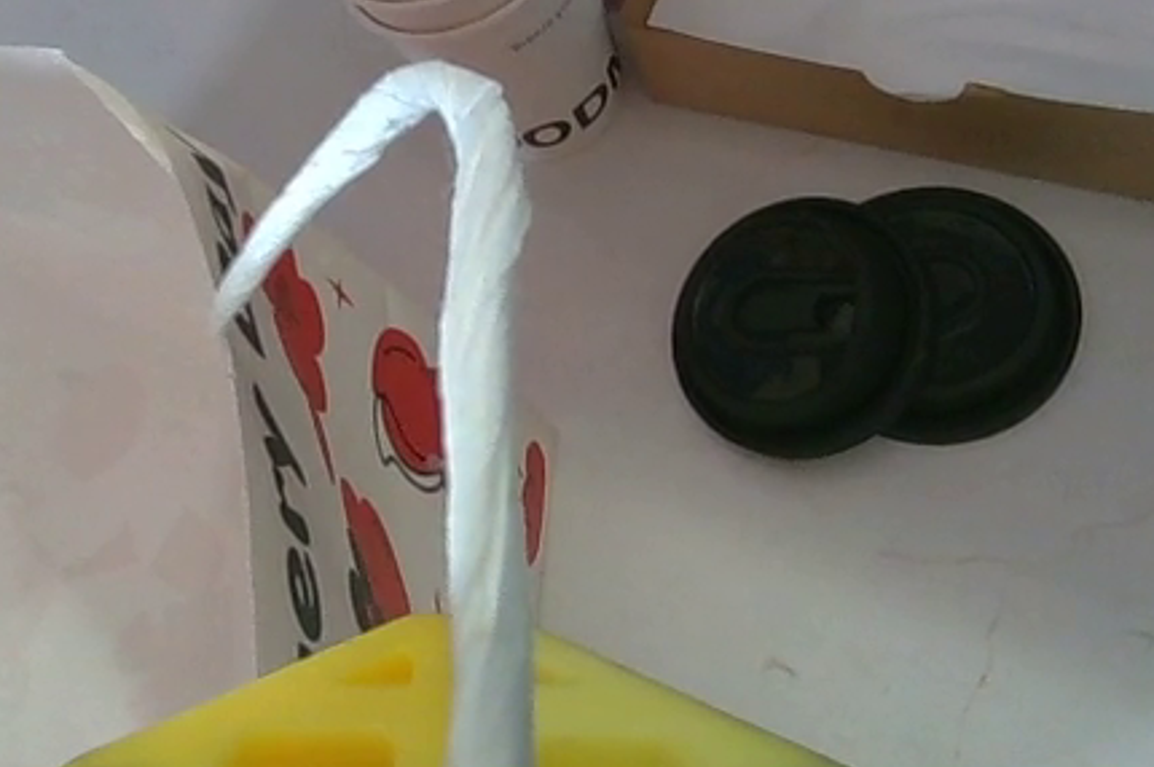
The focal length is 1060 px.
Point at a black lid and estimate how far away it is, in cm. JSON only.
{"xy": [803, 317], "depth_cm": 33.5}
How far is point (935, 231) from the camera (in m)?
0.343
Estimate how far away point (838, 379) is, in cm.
32.1
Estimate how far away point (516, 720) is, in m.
0.070
